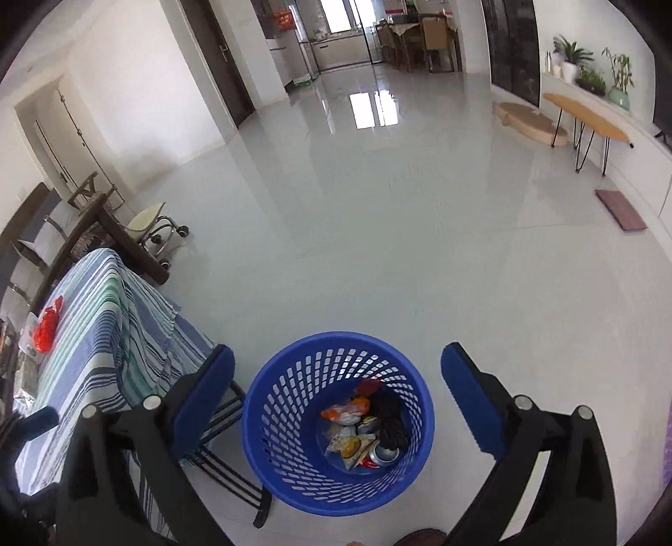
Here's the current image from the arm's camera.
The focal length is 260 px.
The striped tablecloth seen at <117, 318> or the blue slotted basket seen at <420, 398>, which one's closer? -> striped tablecloth
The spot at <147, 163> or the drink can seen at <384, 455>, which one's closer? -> drink can seen at <384, 455>
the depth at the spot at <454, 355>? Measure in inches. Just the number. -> 3.8
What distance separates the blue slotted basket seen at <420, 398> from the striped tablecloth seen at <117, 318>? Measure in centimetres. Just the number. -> 38.0
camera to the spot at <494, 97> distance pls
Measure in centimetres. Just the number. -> 153.7
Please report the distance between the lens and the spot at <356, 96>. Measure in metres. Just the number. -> 2.081
